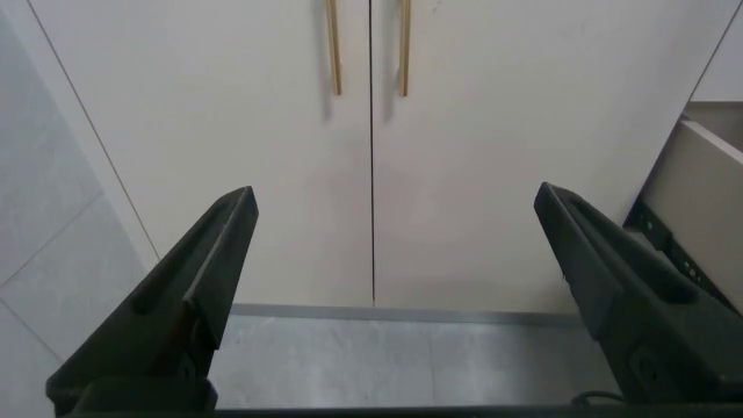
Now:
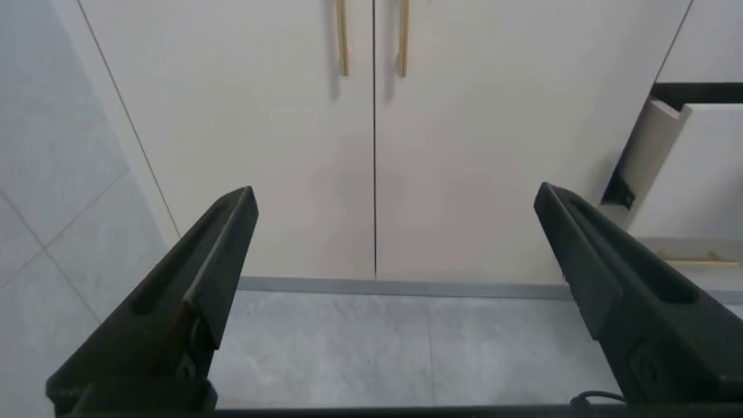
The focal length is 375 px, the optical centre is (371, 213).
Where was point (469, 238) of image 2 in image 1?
[476, 265]
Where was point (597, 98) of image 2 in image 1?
[622, 118]
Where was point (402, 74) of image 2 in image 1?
[403, 93]
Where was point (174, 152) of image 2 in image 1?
[151, 175]
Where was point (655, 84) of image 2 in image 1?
[690, 101]
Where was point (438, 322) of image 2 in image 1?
[441, 351]
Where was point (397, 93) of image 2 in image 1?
[397, 112]
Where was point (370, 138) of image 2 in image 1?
[368, 161]
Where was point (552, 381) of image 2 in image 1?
out of view
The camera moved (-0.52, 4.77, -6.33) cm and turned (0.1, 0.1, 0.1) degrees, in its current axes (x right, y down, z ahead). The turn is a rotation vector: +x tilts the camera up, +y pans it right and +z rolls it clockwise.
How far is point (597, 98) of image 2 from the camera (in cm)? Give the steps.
Match in image 1: (622, 118)
Lens distortion: small
With the camera's turn undone = (622, 118) rotated by (-0.1, -0.1, -0.1) degrees = (621, 118)
Disparity in x = 621 − 597 = 24 px
Pixels from centre = 621 − 371 = 250 px
Depth = (focal length × move right − pixels from centre × move ahead) / disparity = (375 × (-0.52) − 250 × (-6.33)) / 24 = (-195 − (-1582.5)) / 24 = 1387.5 / 24 = 57.8 cm
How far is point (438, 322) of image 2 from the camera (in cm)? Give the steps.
Match in image 1: (441, 351)
Lens distortion: small
With the camera's turn undone = (441, 351) rotated by (-0.1, -0.1, -0.1) degrees = (441, 352)
Disparity in y = 352 − 322 = 30 px
Pixels from centre = 352 − 213 = 139 px
Depth = (focal length × move down − pixels from centre × move ahead) / disparity = (375 × 4.77 − 139 × (-6.33)) / 30 = (1788.75 − (-879.87)) / 30 = 2668.62 / 30 = 89.0 cm
